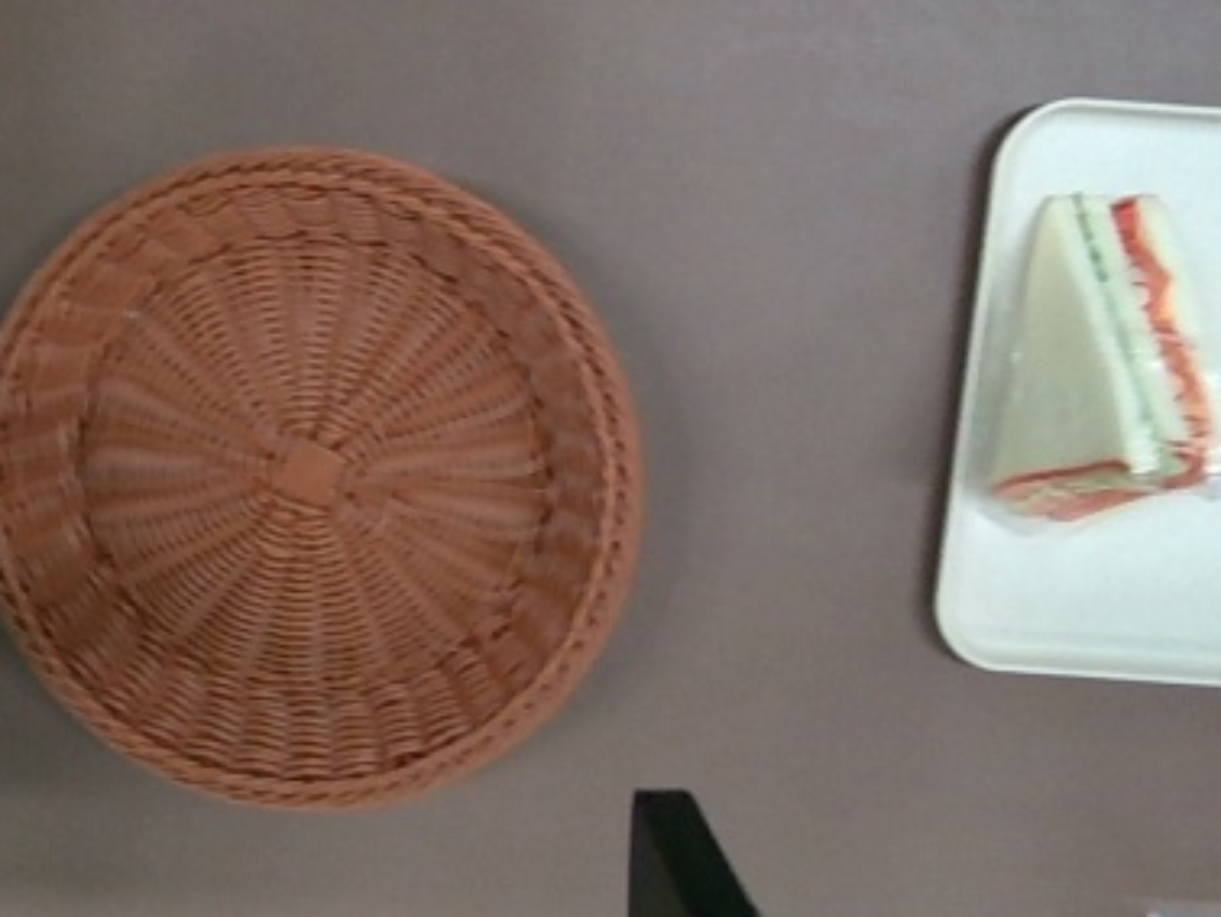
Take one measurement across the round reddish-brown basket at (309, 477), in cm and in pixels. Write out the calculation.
Real size ≈ 29.1 cm
Opposite edges: (304, 150), (304, 805)
Size in pixels = 805 - 150 = 655 px
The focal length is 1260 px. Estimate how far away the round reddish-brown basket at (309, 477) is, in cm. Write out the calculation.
Depth = focal length × real size / size in pixels = 1260 × 29.1 / 655 = 56.0 cm
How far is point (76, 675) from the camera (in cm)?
57.3
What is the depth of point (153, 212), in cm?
52.8
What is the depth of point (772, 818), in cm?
61.8
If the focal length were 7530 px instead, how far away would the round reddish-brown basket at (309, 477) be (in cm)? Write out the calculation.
Depth = focal length × real size / size in pixels = 7530 × 29.1 / 655 = 334.5 cm
